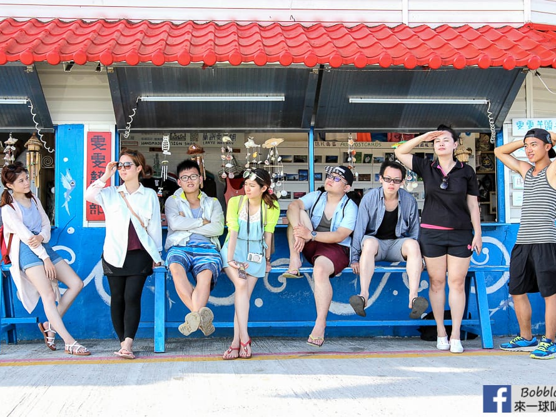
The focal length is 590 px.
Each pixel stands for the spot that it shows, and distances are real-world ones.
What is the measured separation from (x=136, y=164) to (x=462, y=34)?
3538mm

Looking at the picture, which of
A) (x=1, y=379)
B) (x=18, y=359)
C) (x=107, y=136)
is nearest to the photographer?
(x=1, y=379)

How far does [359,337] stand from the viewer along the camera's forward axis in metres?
6.16

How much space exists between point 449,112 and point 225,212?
304 centimetres

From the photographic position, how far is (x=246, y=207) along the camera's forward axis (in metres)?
5.26

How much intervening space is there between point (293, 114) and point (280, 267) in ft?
5.41

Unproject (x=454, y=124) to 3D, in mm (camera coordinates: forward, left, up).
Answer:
(6428, -1912, 905)

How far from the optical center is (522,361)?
15.6 ft

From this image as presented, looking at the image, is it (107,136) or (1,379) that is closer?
(1,379)

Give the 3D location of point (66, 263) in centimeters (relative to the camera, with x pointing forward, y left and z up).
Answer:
(547, 196, -51)

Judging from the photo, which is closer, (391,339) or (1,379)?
(1,379)

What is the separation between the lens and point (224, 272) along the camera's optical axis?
224 inches

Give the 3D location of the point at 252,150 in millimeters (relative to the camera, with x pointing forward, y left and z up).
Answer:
(8293, 359, 814)

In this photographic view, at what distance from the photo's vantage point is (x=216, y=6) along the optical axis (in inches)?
251

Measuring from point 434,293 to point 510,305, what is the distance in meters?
1.50

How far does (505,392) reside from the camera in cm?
371

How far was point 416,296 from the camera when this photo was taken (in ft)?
16.5

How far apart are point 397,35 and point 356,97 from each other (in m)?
0.74

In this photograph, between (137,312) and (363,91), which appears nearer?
(137,312)

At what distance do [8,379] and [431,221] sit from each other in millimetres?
3605

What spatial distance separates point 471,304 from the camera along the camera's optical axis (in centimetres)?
626

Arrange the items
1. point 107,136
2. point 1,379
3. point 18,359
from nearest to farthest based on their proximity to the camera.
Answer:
point 1,379
point 18,359
point 107,136

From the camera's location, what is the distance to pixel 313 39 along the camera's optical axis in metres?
5.83
